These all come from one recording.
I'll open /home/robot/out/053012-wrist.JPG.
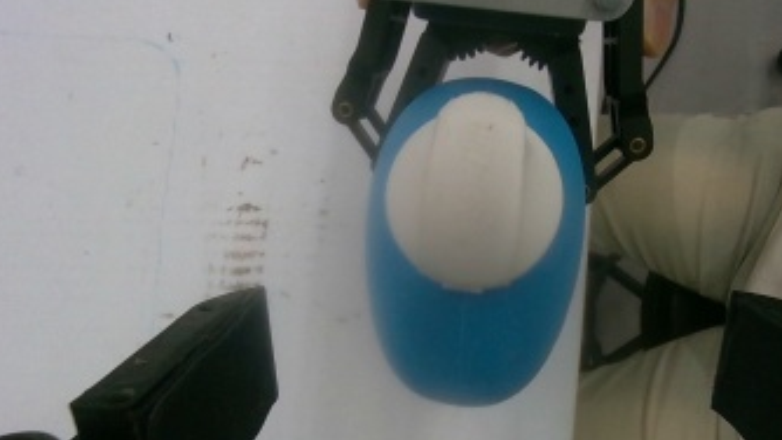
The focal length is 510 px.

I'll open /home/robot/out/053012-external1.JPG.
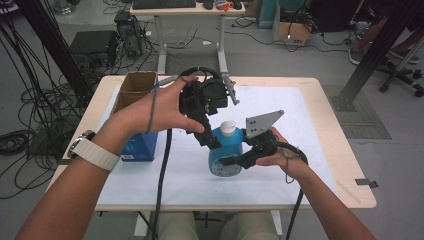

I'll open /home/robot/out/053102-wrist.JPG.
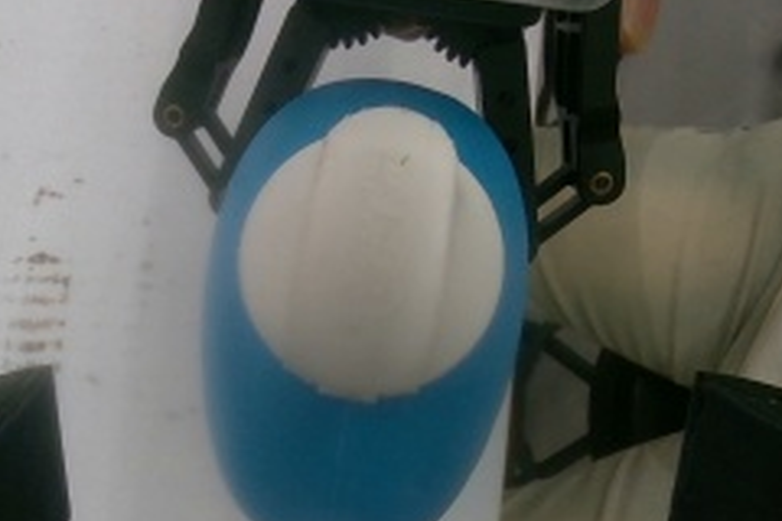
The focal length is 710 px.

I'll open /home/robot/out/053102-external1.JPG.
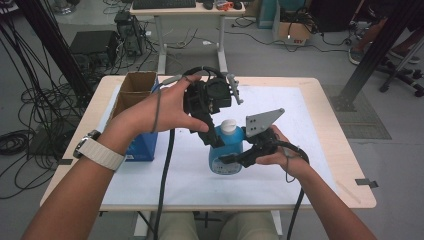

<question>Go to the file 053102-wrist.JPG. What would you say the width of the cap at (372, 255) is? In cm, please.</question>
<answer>The physical width of the cap at (372, 255) comes out to 3.6 cm.</answer>
